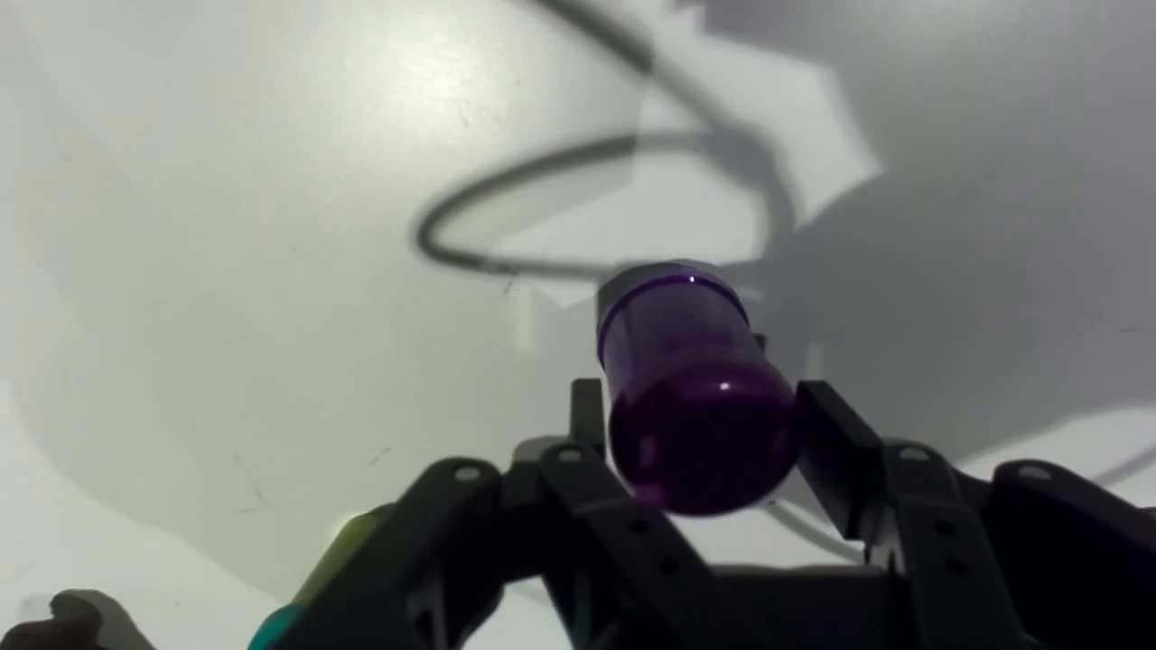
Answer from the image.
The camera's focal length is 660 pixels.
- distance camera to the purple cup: 149 millimeters
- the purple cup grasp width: 39 millimeters
